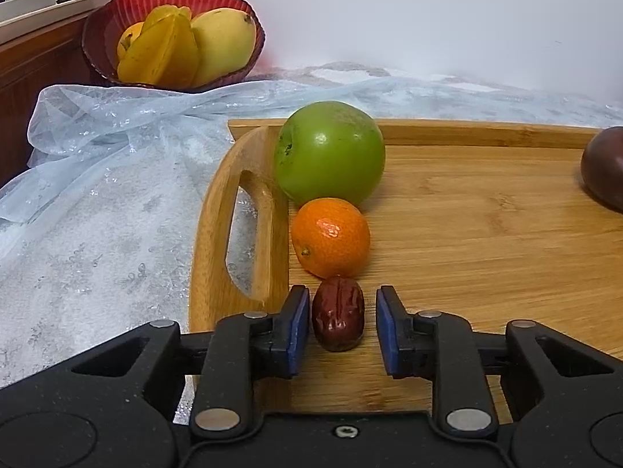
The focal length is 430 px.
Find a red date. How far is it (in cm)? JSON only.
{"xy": [338, 314], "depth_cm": 15.3}
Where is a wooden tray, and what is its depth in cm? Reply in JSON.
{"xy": [492, 255], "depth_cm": 21.0}
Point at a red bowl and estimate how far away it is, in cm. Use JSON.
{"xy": [176, 30], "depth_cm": 36.1}
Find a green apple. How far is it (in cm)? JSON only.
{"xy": [329, 152], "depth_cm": 20.6}
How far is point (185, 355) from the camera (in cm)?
9.3
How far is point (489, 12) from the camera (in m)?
0.592
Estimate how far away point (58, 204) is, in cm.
24.4
